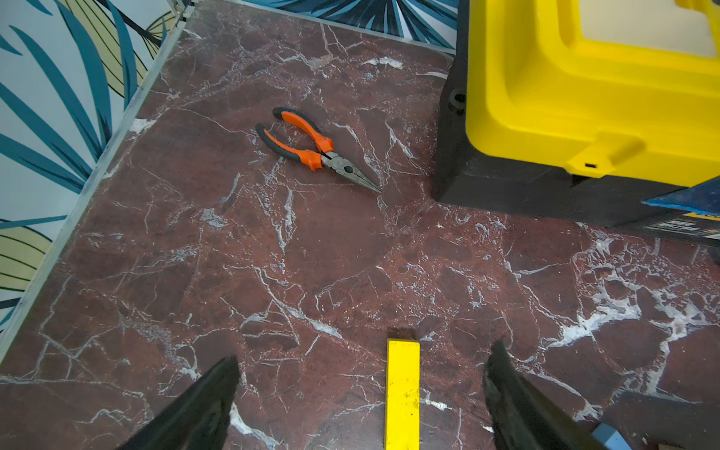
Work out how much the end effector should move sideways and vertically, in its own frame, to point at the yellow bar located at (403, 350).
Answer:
Right: 4.2 centimeters; down: 12.1 centimeters.
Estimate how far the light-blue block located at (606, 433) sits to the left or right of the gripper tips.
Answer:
Right: 22.6 centimeters.
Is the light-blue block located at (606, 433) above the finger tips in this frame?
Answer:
No.
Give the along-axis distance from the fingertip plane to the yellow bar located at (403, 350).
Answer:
10.1 centimeters.
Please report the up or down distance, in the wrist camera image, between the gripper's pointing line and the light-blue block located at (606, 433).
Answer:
Down: 17.7 centimeters.
